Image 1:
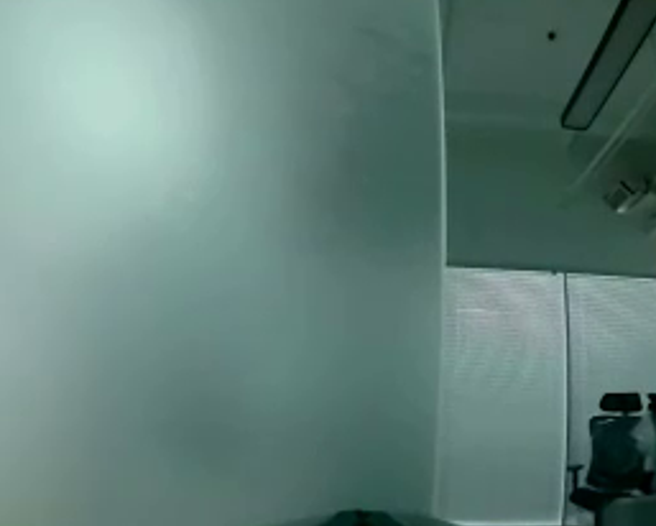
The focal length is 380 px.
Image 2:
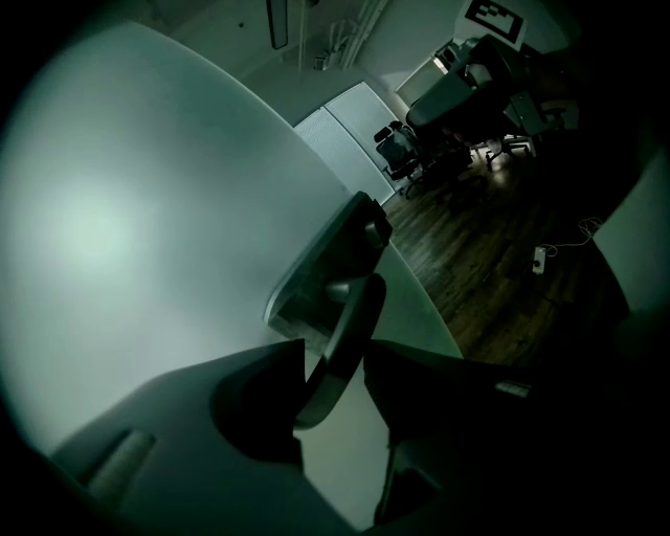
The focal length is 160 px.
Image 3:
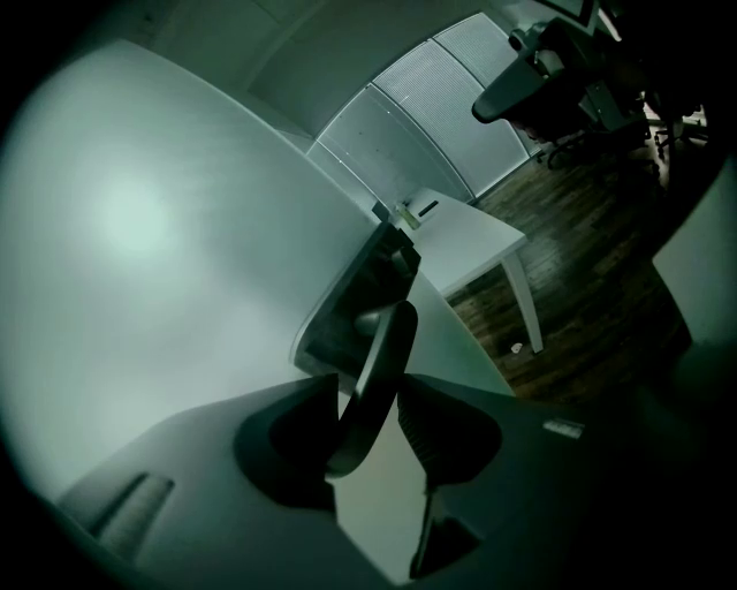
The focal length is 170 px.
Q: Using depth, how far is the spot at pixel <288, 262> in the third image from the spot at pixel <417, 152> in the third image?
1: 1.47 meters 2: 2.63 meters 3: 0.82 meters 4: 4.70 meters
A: 2
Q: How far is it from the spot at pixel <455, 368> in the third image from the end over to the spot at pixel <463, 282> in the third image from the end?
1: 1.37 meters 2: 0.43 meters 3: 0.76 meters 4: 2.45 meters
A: 3
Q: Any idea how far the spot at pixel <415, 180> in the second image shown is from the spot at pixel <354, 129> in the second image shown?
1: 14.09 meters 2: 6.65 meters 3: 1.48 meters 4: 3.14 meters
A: 3
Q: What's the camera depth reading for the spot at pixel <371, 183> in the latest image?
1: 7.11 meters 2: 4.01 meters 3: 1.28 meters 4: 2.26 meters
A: 4
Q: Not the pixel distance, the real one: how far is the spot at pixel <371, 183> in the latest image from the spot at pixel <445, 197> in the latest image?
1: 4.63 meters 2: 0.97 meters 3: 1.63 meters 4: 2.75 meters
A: 3
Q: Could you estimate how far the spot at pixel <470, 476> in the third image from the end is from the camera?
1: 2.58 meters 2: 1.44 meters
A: 1
